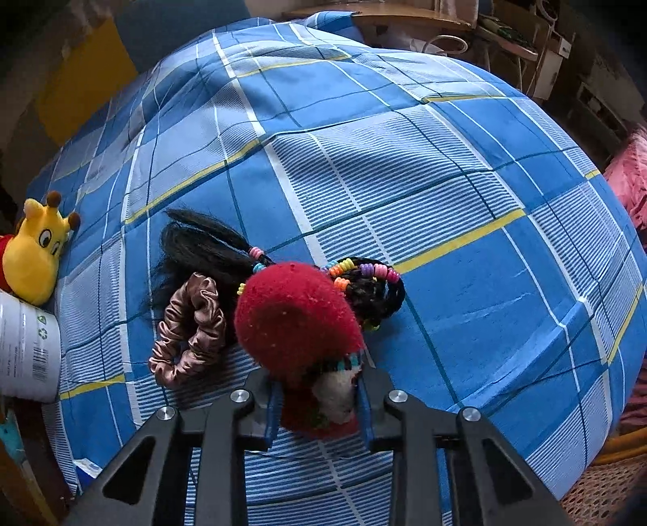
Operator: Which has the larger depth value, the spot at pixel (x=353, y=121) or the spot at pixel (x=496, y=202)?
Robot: The spot at pixel (x=353, y=121).
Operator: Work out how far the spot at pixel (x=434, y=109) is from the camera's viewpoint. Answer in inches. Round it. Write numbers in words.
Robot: Eight inches.
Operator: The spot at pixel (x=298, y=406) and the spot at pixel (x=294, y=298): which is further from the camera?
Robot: The spot at pixel (x=298, y=406).
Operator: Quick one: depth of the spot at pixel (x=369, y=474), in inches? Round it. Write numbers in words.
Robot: Four inches.
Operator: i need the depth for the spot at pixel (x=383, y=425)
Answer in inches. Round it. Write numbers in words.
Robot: Three inches.
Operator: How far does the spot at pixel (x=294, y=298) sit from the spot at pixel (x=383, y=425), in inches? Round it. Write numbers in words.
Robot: Two inches.
